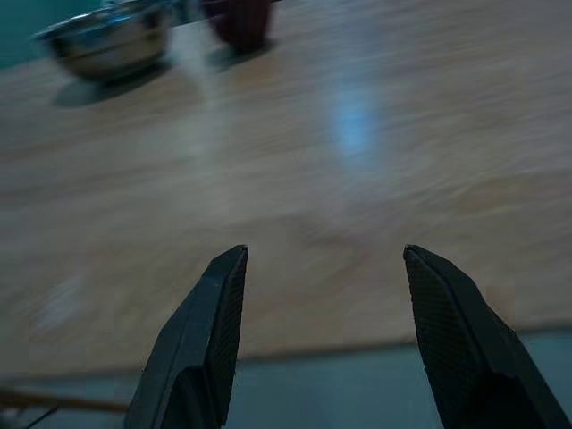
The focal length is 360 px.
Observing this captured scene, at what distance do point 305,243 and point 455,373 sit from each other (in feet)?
0.355

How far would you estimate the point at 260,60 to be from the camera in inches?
16.20

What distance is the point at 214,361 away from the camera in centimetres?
7.1

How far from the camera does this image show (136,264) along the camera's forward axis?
0.633ft

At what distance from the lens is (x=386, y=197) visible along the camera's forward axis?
192 mm

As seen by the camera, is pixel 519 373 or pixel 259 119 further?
pixel 259 119

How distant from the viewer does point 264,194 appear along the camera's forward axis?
0.713 feet

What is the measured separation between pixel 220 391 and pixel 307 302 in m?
0.081

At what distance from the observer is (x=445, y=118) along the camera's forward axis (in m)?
0.241

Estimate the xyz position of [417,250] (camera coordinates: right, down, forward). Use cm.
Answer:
(3.8, 1.2, 10.5)

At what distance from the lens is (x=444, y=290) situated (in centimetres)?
8.1

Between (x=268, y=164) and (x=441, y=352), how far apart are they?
17.8 centimetres

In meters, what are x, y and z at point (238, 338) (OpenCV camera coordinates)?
(-0.013, 0.035, 0.099)

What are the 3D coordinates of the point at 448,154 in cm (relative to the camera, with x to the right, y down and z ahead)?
(9.3, -3.1, 21.0)

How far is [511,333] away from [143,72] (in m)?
0.480

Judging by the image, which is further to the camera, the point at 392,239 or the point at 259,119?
the point at 259,119

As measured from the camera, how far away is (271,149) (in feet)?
0.842

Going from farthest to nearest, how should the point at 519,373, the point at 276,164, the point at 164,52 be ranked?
the point at 164,52
the point at 276,164
the point at 519,373

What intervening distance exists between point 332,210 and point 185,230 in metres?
0.083

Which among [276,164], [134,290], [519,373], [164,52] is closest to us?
[519,373]

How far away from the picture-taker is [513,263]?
0.147 metres

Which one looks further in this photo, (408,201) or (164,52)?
(164,52)
